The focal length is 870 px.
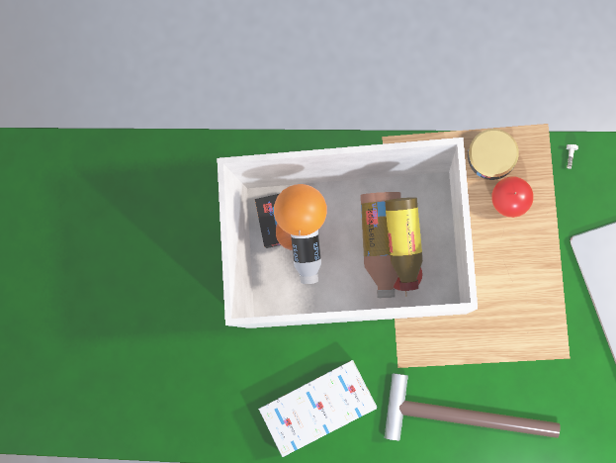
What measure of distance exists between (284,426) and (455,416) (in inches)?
11.37

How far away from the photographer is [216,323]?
1552 millimetres

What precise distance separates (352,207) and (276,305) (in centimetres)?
22.0

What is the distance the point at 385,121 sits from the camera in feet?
8.140

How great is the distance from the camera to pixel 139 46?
258.6 centimetres

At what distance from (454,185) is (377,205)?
13.6cm

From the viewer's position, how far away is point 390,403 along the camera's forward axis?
148.3 cm

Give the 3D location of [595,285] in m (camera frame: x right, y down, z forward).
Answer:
(0.489, 0.092, 1.482)

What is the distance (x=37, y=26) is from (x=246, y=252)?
1.470 meters

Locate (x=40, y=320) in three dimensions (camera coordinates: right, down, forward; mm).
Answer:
(-488, 161, 1586)

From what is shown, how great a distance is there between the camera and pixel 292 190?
1356 millimetres

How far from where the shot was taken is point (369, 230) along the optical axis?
56.22 inches

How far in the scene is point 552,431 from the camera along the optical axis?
1.445 m

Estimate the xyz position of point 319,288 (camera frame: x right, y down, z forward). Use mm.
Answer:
(21, 100, 1538)

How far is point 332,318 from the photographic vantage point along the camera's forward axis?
4.306 ft

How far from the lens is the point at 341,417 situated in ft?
4.815
